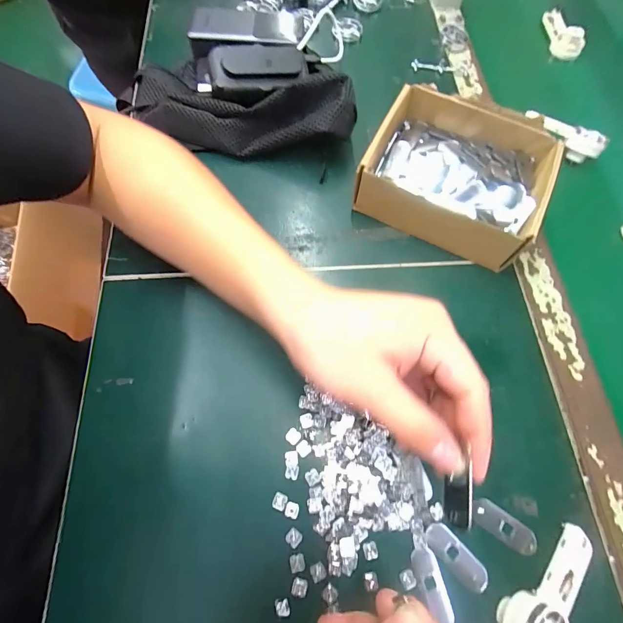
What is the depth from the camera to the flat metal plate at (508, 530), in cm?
27.0
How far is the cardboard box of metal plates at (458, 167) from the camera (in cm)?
37.0
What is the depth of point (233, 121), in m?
0.354
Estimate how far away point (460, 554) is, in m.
0.260
